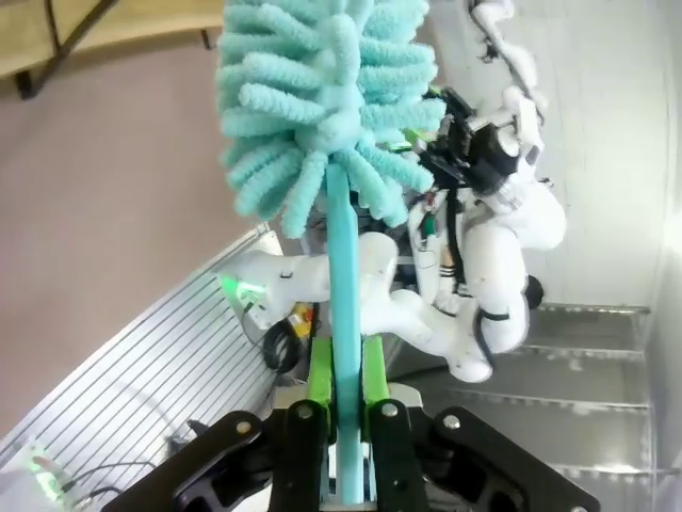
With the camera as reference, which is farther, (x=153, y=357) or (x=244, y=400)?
(x=244, y=400)

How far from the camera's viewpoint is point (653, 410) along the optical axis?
83.06 inches

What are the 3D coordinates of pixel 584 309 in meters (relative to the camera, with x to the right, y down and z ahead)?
(2.461, 0.487, 3.372)

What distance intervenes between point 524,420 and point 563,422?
310 mm

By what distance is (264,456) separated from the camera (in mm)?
96

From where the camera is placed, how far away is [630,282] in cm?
297.4

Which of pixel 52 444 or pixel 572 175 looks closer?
pixel 52 444

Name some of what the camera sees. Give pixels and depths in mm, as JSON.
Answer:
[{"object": "teal fluffy duster", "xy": [321, 96], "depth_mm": 107}]

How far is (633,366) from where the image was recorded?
254.0 cm

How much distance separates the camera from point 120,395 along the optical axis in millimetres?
688

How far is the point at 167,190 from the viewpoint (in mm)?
640

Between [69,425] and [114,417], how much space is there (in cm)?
10.8

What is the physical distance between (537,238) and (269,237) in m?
0.724

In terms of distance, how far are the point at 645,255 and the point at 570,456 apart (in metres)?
1.940

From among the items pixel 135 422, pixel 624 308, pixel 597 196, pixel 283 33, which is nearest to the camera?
pixel 283 33

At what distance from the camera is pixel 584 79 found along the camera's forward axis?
2353 mm

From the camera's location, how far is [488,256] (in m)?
0.571

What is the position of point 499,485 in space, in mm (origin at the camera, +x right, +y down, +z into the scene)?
(40, 57, 81)
